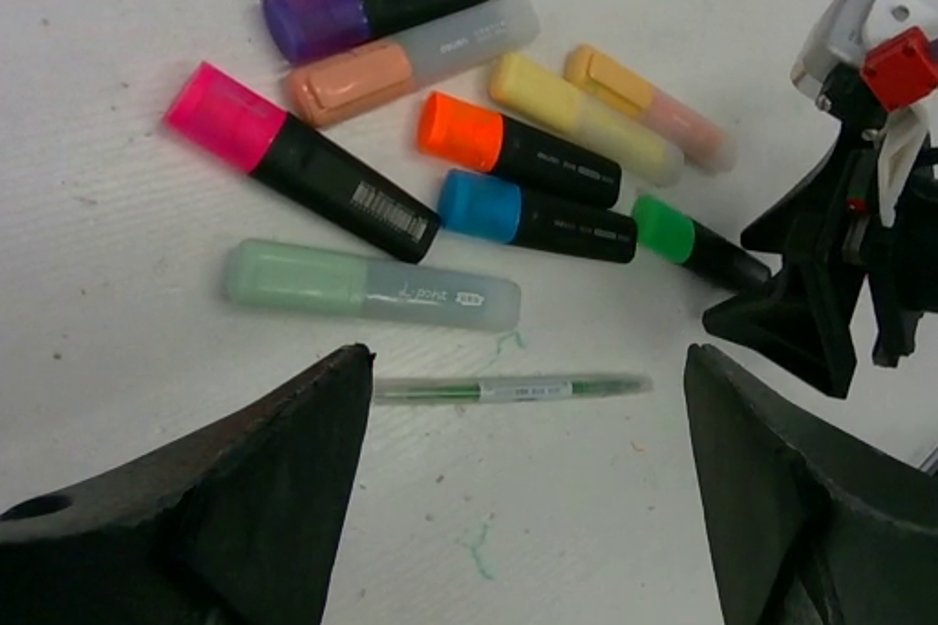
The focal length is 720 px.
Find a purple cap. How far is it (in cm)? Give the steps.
Position in the image: (313, 17)
Edges: (270, 33), (363, 5)
Size in the image = sqrt((363 - 270)**2 + (33 - 5)**2) = 97 px
Physical size ~ 3.6 cm
Depth = focal length * physical size / size in the image = 720 * 3.6 / 97 = 26.7 cm
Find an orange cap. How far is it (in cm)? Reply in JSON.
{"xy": [456, 130], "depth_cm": 29.4}
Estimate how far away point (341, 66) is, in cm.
26.4
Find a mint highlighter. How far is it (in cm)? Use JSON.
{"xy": [372, 286], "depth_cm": 26.7}
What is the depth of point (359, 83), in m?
0.27
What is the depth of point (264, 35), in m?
0.27
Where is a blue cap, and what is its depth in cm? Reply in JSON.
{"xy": [478, 207], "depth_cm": 29.7}
